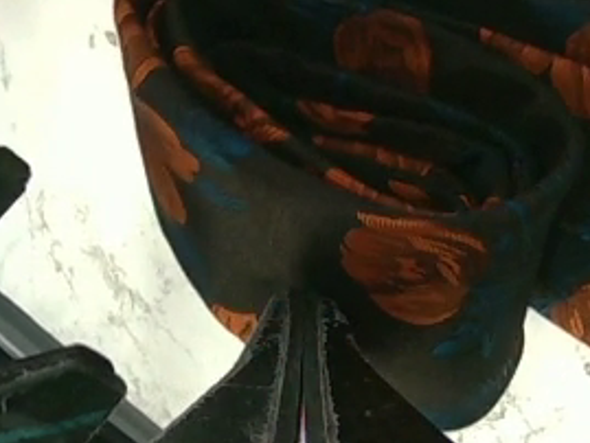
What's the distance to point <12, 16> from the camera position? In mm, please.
292 millimeters

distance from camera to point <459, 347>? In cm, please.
13.9 centimeters

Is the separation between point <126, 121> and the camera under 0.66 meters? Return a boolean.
true

